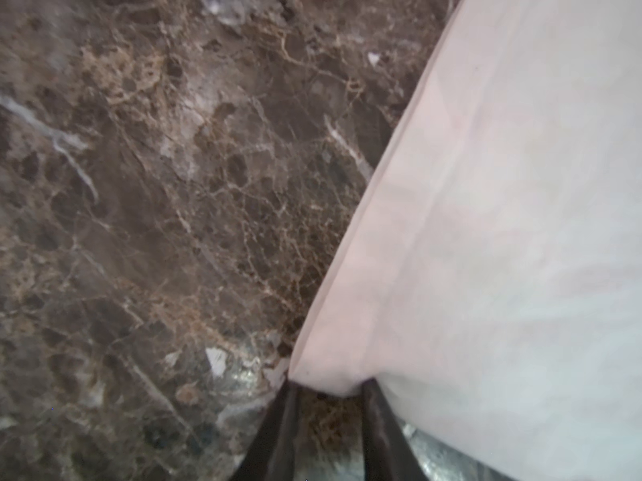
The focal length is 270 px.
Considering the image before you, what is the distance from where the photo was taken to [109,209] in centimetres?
10.2

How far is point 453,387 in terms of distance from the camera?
3.54 inches

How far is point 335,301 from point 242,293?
0.034 m

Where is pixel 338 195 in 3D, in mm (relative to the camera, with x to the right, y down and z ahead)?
(6, -15, 96)

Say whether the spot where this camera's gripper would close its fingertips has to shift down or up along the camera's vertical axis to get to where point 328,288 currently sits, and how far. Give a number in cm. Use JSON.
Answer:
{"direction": "up", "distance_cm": 3.4}

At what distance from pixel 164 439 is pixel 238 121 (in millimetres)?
112

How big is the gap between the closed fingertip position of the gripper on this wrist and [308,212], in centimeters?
6.0

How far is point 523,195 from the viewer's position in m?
0.088

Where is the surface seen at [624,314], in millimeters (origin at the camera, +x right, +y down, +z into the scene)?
(100, 23, 85)

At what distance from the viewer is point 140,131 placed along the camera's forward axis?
3.96 inches

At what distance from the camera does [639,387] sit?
85mm

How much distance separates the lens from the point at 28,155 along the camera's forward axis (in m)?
0.103

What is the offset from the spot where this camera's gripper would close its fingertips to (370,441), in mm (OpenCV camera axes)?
(10, 4, -18)

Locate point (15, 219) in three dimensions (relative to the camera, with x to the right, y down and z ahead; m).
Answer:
(-0.112, -0.007, 0.104)

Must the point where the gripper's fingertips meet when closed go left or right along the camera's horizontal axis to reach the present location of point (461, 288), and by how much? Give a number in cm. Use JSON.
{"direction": "right", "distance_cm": 4.3}

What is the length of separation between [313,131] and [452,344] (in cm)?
8.5

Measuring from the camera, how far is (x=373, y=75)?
9.5cm

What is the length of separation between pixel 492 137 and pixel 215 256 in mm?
105

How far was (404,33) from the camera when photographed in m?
0.094

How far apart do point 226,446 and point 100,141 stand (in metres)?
0.114

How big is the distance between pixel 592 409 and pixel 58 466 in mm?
190

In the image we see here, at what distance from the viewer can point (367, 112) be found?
0.096 metres
